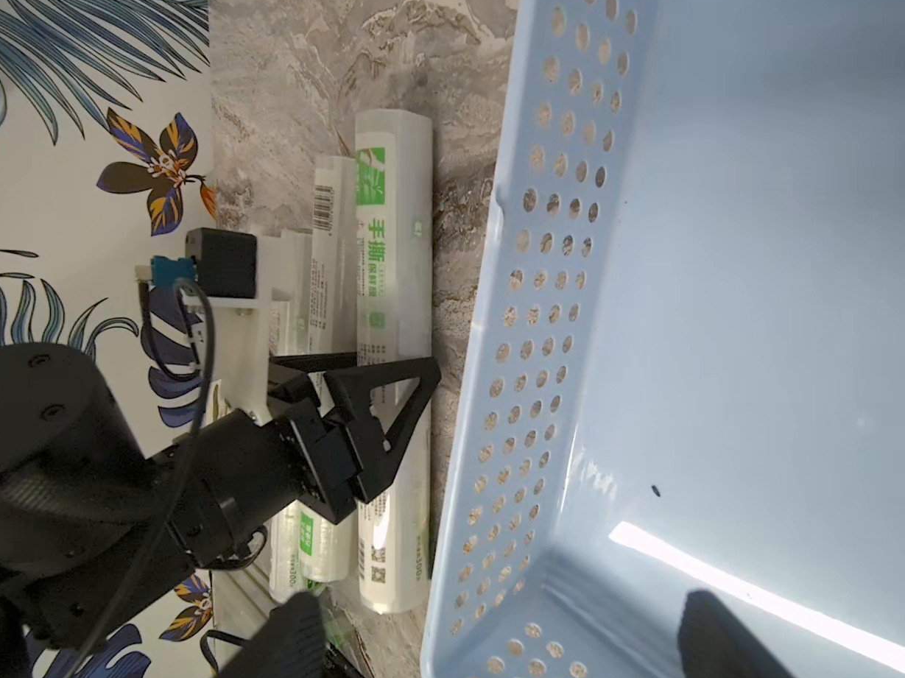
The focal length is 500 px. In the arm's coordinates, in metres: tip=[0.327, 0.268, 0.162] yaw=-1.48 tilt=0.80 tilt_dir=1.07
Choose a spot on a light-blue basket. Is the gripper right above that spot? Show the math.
Light-blue basket: pixel (849, 369)
Where the gripper would land: (742, 455)
Error right in the image ≈ 0.036 m
Error up in the image ≈ 0.037 m
Image right, in the arm's axes = (cos(yaw), sin(yaw)) = (cos(-1.48), sin(-1.48)) = (0.091, -0.996)
Image up, in the arm's axes = (-sin(yaw), cos(yaw)) = (0.996, 0.091)
Move = error right × image right + error up × image up = 0.036 × (0.091, -0.996) + 0.037 × (0.996, 0.091) = (0.040, -0.032) m
Goal = tip + move = (0.327, 0.268) + (0.040, -0.032) = (0.367, 0.236) m
Length of the move = √(0.040² + (-0.032)²) = 0.051 m
Lined up (within 0.02 m)? 0.051 ≥ 0.02, so no
